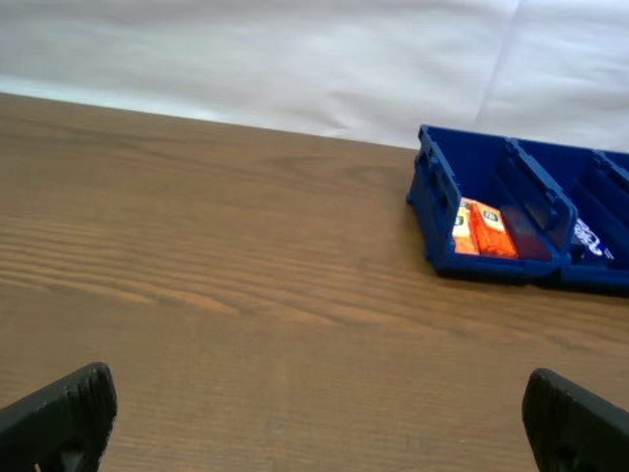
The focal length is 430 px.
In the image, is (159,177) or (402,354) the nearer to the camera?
(402,354)

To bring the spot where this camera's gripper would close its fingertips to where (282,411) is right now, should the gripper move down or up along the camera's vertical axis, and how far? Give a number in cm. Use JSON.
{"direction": "down", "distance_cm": 7.0}

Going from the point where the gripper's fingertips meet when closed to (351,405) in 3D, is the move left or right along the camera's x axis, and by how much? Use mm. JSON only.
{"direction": "right", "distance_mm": 24}

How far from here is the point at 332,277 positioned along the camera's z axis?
36.2 cm

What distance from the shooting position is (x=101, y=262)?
1.103 feet

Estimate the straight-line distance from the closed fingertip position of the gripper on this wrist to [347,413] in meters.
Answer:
0.18

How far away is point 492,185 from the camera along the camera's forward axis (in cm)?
46.6

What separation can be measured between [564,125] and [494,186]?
0.21 meters

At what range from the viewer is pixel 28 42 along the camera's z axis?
54.3 centimetres

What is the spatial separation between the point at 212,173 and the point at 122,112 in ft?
0.67

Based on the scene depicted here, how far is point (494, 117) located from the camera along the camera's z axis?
0.57 m

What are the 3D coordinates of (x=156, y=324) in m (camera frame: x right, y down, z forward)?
(-0.110, 0.062, 0.295)

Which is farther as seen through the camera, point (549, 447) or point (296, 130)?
point (296, 130)

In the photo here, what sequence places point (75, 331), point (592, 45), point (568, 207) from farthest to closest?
1. point (592, 45)
2. point (568, 207)
3. point (75, 331)

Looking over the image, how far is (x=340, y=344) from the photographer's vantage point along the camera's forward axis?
11.95 inches

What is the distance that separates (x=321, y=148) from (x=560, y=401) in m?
0.51

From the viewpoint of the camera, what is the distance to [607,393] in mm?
299

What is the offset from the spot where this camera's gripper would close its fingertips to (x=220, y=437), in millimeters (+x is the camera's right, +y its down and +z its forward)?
(-52, 77, 141)

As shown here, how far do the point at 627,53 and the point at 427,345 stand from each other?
47.1 centimetres

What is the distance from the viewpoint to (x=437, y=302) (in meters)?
0.35

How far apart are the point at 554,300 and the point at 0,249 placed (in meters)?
0.47

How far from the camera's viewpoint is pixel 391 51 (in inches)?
20.92

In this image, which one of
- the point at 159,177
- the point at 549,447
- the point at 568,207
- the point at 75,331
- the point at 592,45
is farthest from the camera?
the point at 592,45

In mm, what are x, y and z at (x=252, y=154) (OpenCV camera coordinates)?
(-77, -101, 526)

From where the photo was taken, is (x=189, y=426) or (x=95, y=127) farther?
(x=95, y=127)

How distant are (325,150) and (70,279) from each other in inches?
13.83

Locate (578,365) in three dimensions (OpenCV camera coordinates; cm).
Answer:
(19.8, 9.7, 31.8)
